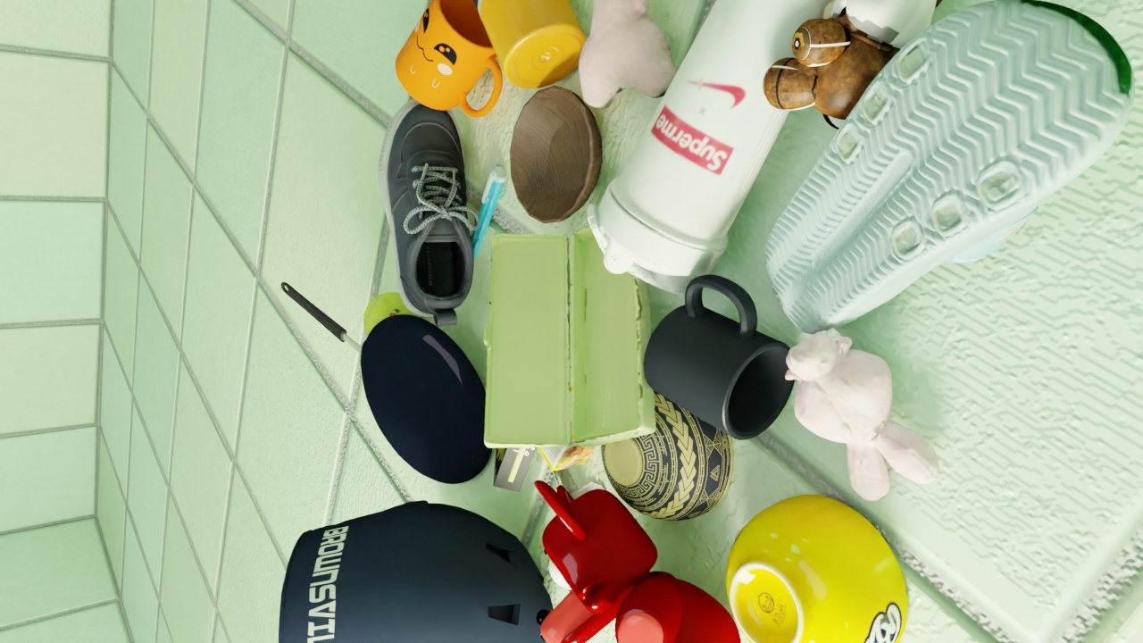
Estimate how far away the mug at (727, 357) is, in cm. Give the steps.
Edge pixels: (659, 322), (788, 400)
Actual size ≈ 10.3 cm
Size in pixels = √((788 − 659)² + (400 − 322)²) = 151 px
Focal length ≈ 820 px
Distance from the camera = focal length × actual size / size in pixels = 820 × 10.3 / 151 = 55.9 cm
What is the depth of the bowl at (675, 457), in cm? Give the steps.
Edge pixels: (606, 444), (712, 508)
Actual size ≈ 9.6 cm
Size in pixels = √((712 − 606)² + (508 − 444)²) = 124 px
Distance from the camera = focal length × actual size / size in pixels = 820 × 9.6 / 124 = 63.5 cm
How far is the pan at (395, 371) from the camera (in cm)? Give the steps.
Edge pixels: (289, 285), (421, 474)
Actual size ≈ 26.0 cm
Size in pixels = √((421 − 289)² + (474 − 285)²) = 231 px
Distance from the camera = focal length × actual size / size in pixels = 820 × 26.0 / 231 = 92.3 cm
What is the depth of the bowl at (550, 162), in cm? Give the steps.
Edge pixels: (555, 85), (555, 222)
Actual size ≈ 12.0 cm
Size in pixels = 222 − 85 = 137 px
Distance from the camera = focal length × actual size / size in pixels = 820 × 12.0 / 137 = 71.8 cm
